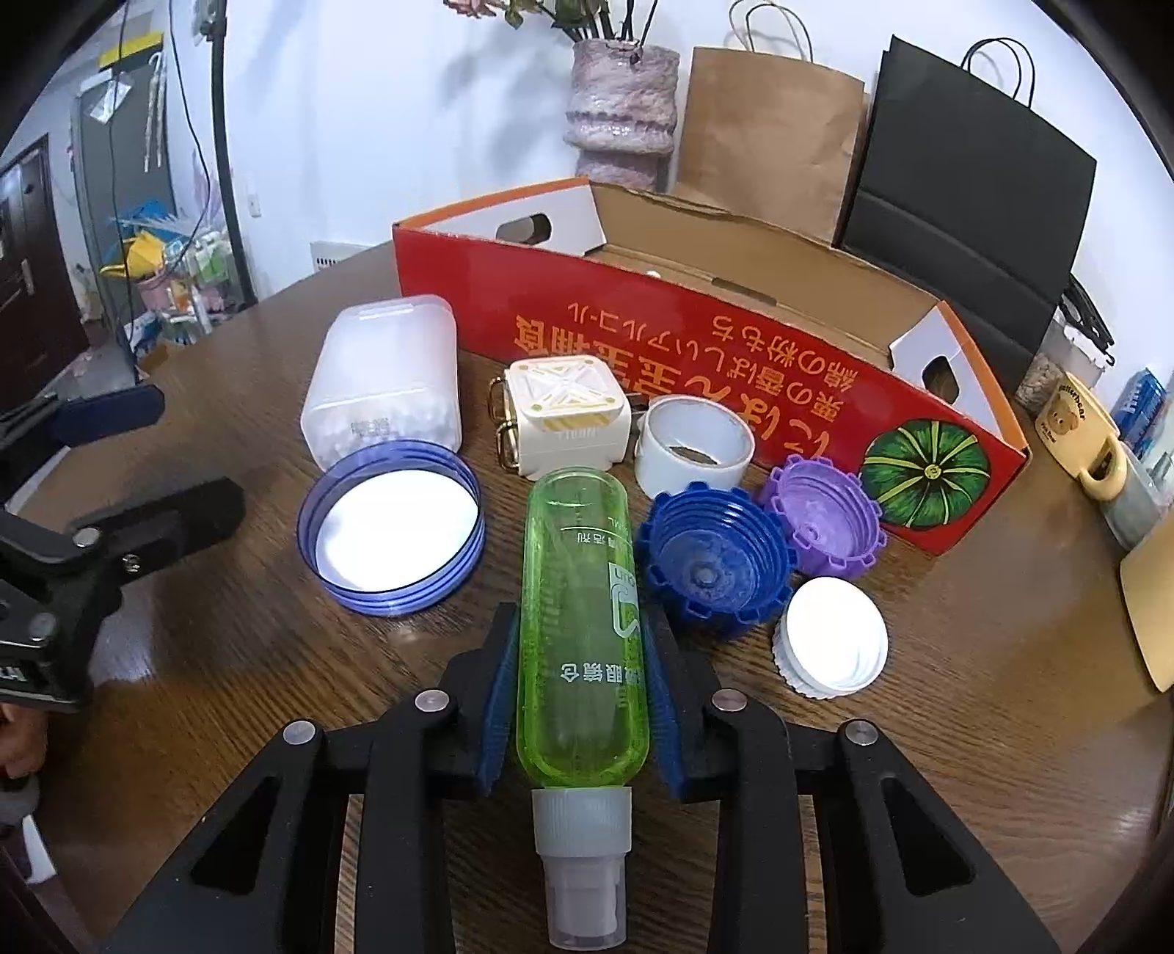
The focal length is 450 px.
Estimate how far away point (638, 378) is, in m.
0.19
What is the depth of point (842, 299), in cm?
29.5
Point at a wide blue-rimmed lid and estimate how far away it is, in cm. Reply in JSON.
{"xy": [392, 525], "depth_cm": 15.3}
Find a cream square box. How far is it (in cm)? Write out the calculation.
Pixel: (569, 414)
Edges: (498, 423), (630, 408)
Apparent size = sqrt((630 - 498)^2 + (423 - 408)^2) = 133 px
Physical size ≈ 4.8 cm
Distance from the camera = focal length * physical size / apparent size = 450 * 4.8 / 133 = 16.2 cm
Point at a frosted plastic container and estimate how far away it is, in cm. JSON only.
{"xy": [386, 378], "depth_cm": 15.6}
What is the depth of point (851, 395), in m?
0.14
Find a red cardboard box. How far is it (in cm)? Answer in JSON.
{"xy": [698, 352], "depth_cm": 16.8}
